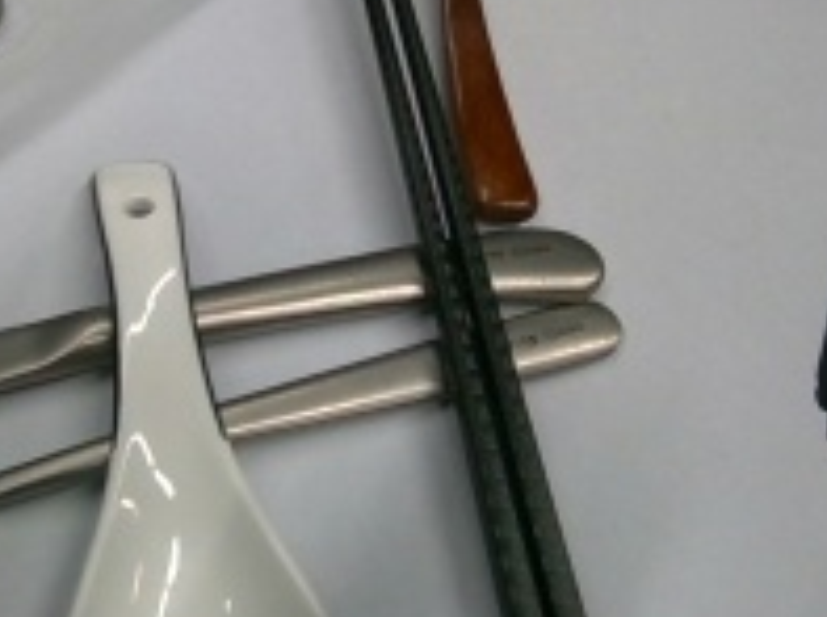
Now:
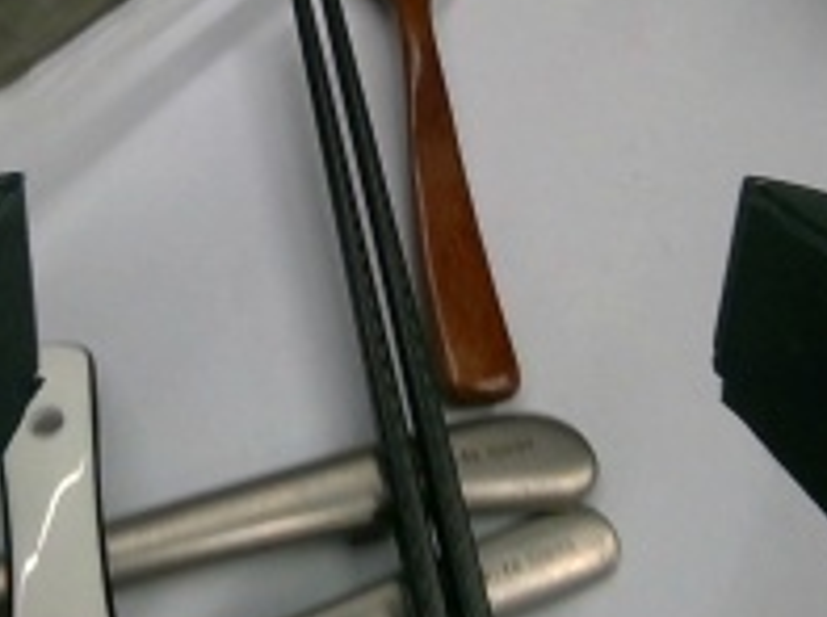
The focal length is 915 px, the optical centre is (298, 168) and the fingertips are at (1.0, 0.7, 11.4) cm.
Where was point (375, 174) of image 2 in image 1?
[415, 38]
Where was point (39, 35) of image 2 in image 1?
out of view
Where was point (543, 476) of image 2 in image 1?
[558, 274]
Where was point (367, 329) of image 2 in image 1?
[409, 155]
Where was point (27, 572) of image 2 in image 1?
[131, 333]
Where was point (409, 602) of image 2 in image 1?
[445, 363]
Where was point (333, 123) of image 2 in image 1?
out of view
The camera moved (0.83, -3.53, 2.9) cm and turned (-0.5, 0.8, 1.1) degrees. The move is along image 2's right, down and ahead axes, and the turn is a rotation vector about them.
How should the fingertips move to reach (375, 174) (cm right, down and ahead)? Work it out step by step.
In image 1: (415, 38)
Lens distortion: small
Corrected for the turn = (415, 38) rotated by (0.5, -0.8, -1.1) degrees = (400, 28)
Shift in y = 28 − 174 = -146 px
Pixels from centre = 28 − 168 = -140 px
Depth = (focal length × move down − pixels from centre × move ahead) / shift = (915 × (-3.53) − (-140) × 2.9) / (-146) = (-3229.95 − (-406)) / (-146) = -2823.95 / (-146) = 19.3 cm
Right of the camera = (x − centre x) × depth / focal length = (375 − 298) × 19.3 / 915 = 1.6 cm
Down from the camera = (y − centre y) × depth / focal length = (174 − 168) × 19.3 / 915 = 0.1 cm
Offset = (right, down, depth) − fingertips = (1.6, 0.1, 19.3) − (1.0, 0.7, 11.4) = (0.6, -0.6, 7.9) cm
Between the fingers? no
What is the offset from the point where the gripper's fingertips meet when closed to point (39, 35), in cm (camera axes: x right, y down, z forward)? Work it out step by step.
In image 1: out of view, so can't triangulate
Depth by eye ≈ 21.4 cm
Right of the camera = (x − centre x) × depth / focal length = (39 − 298) × 21.4 / 915 = -6.1 cm
Down from the camera = (y − centre y) × depth / focal length = (35 − 168) × 21.4 / 915 = -3.1 cm
Offset = (right, down, depth) − fingertips = (-6.1, -3.1, 21.4) − (1.0, 0.7, 11.4) = (-7.1, -3.8, 10.0) cm
Between the fingers? no
